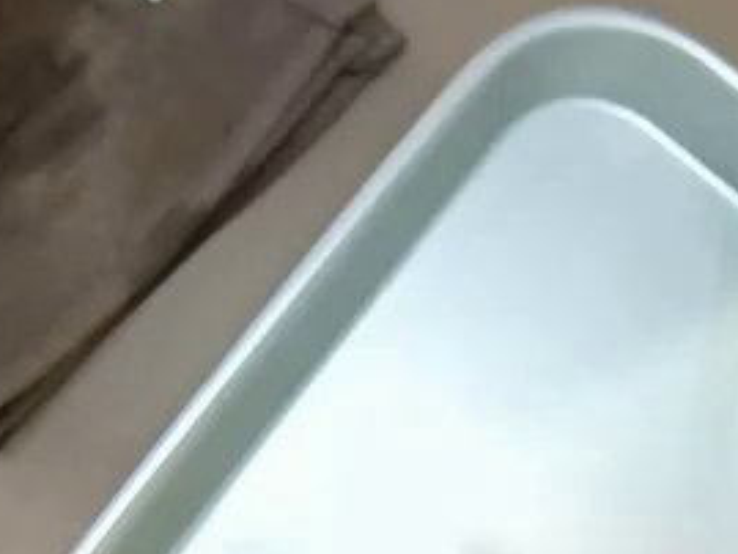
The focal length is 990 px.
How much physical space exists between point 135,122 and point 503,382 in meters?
0.12

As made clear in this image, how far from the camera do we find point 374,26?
0.875ft

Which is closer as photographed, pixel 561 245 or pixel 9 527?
pixel 9 527

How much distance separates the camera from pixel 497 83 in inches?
10.04

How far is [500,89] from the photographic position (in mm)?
256

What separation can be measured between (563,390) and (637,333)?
2.7 cm

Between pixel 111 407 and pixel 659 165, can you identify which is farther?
pixel 659 165

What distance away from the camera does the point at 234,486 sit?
23.9cm

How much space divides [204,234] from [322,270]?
41 millimetres

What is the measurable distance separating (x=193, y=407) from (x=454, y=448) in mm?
69

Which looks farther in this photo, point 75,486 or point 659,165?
point 659,165

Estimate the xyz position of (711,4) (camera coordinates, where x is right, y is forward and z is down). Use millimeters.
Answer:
(107, 296, -87)

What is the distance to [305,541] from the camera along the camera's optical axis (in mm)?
239

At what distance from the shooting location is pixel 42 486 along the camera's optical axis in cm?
23.8

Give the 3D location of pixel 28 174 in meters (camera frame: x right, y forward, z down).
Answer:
(-0.087, 0.247, -0.027)

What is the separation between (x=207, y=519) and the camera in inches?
9.30

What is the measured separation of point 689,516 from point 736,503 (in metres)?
0.01

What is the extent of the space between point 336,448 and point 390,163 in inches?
2.80

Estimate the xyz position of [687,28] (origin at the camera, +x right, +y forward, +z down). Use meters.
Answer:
(0.097, 0.292, -0.078)

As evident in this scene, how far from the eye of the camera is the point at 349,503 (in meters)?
0.24

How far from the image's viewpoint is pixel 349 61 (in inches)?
10.38
